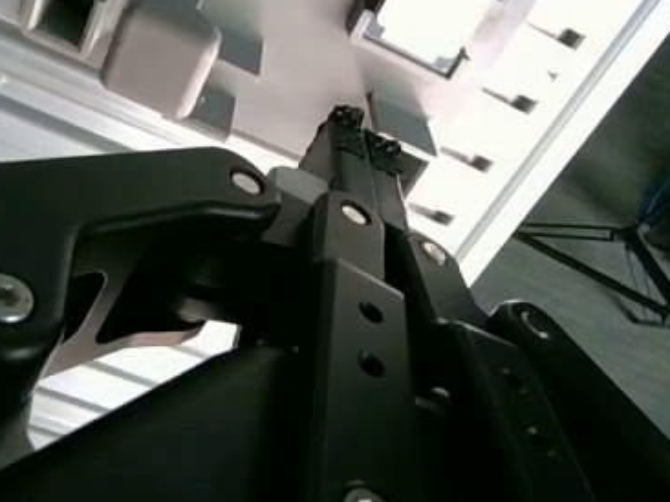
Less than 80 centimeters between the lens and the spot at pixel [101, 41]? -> yes
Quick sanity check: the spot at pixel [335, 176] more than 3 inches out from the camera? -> yes
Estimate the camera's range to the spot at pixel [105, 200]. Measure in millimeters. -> 92
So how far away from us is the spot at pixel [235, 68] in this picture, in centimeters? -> 31.5
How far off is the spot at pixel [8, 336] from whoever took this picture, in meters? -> 0.068
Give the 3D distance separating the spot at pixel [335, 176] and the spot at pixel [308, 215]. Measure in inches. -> 0.9
